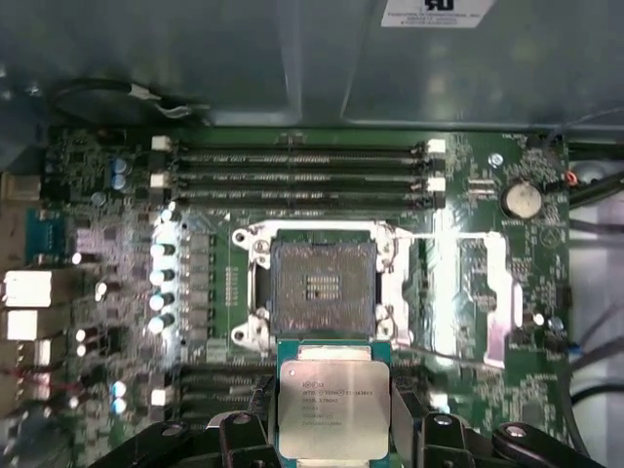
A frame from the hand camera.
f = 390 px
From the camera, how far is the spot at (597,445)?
9 inches
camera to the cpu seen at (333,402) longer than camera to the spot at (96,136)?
no
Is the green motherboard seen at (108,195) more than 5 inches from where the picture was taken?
yes
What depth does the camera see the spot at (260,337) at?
9 inches
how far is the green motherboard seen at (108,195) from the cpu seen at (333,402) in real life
7 inches
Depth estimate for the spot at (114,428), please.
9 inches
